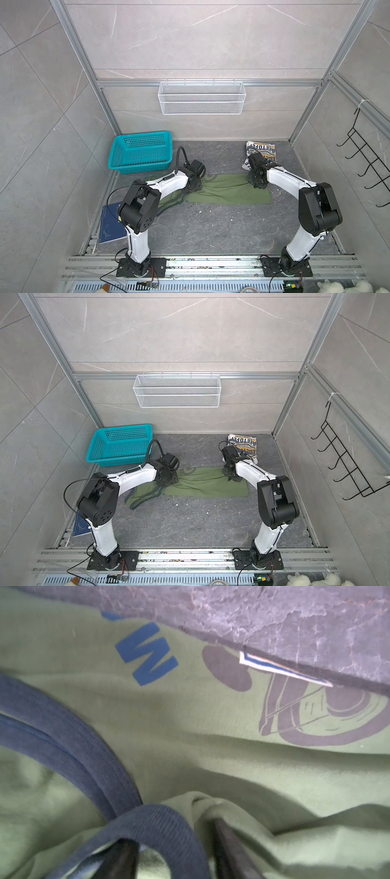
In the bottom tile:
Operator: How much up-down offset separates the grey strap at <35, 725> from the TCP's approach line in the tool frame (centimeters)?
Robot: up by 4.8 centimeters
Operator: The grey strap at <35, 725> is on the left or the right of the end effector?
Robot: left
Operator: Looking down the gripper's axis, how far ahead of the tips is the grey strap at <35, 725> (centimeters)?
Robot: 3.1 centimeters
